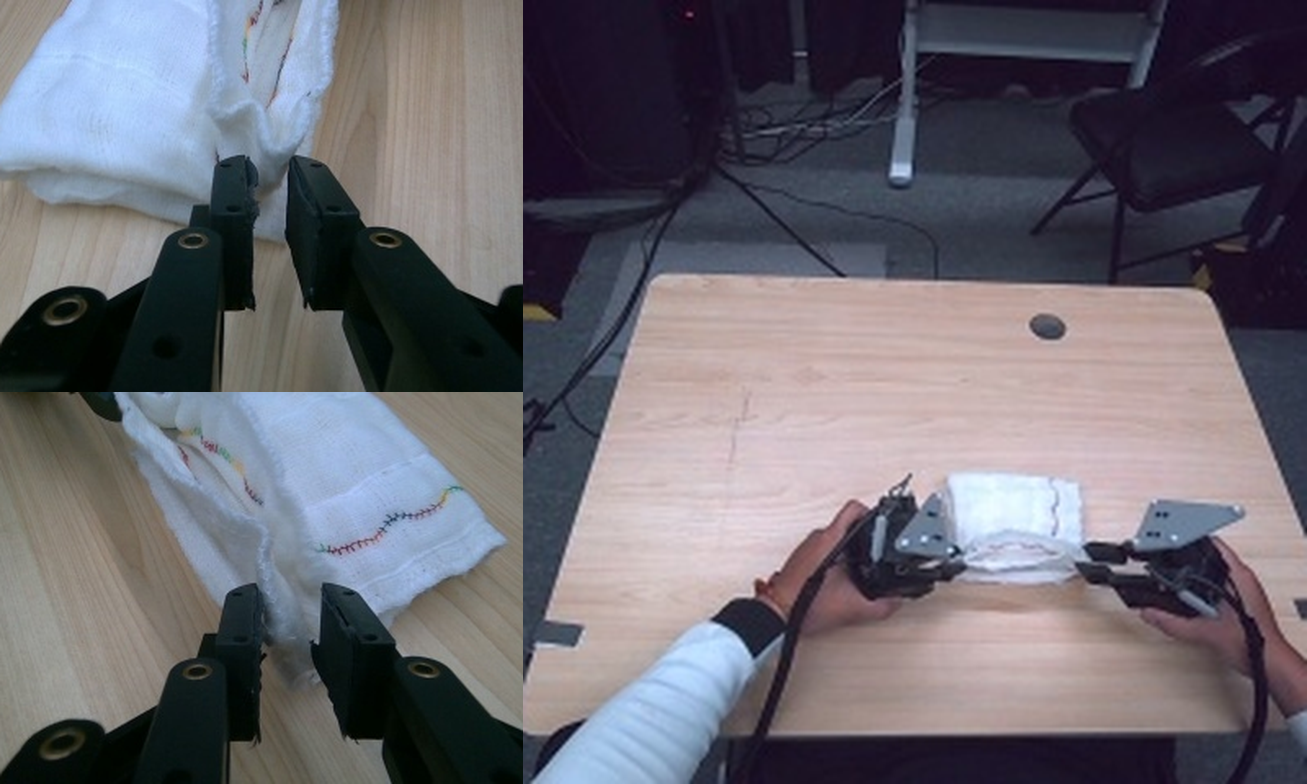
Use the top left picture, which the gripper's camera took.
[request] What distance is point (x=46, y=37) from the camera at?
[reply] That's 0.138m.
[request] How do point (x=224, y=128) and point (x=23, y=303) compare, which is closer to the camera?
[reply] That's point (x=224, y=128).
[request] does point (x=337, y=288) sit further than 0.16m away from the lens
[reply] no
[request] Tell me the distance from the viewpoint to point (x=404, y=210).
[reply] It's about 0.137m away.
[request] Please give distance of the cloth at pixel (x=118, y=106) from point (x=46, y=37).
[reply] ~0.049m
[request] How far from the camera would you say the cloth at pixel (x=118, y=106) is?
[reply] 0.126m.
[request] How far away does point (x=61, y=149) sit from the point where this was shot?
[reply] I'd say 0.121m.
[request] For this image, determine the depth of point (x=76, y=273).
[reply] Approximately 0.135m.
